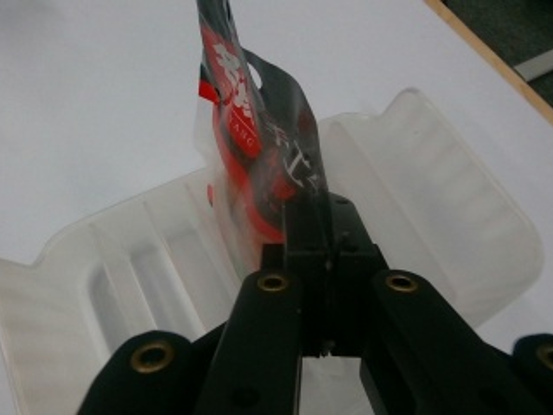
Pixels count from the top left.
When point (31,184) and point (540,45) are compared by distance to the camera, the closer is point (31,184).
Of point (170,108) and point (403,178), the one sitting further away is point (170,108).
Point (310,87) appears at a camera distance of 33.1 centimetres.
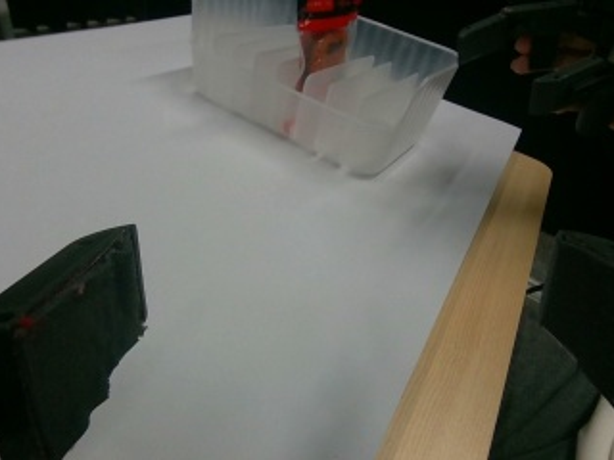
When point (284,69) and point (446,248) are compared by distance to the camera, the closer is point (446,248).
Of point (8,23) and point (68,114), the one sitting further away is point (8,23).
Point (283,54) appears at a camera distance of 37.3 centimetres.
